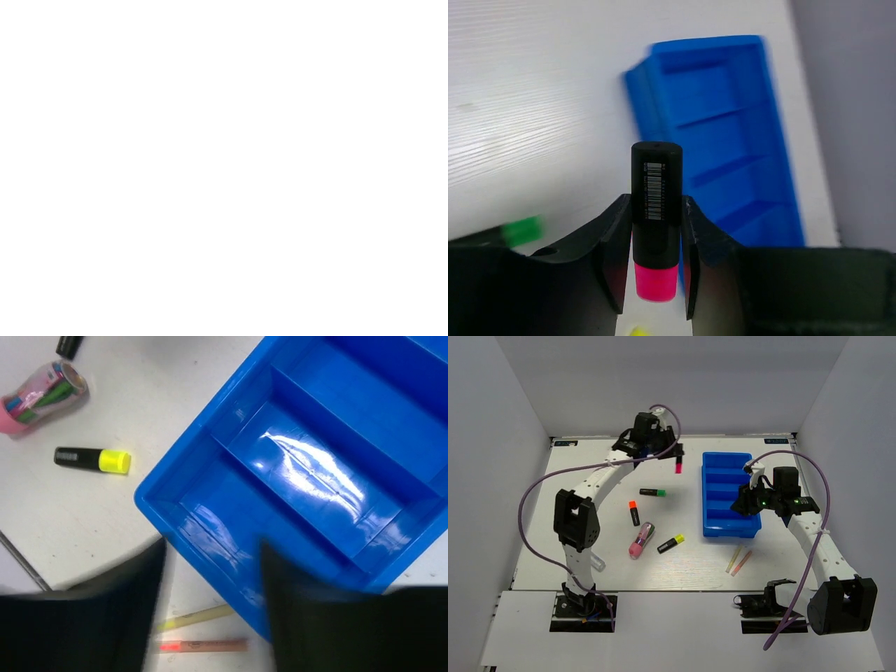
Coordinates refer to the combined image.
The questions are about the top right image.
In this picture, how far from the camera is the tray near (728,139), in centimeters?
45.8 centimeters
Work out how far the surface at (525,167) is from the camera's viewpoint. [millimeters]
302 millimeters
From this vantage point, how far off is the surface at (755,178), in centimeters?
47.4 centimeters
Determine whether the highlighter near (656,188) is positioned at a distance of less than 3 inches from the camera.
No
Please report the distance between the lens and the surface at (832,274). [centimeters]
3.2 centimeters
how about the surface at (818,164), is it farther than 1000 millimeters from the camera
No
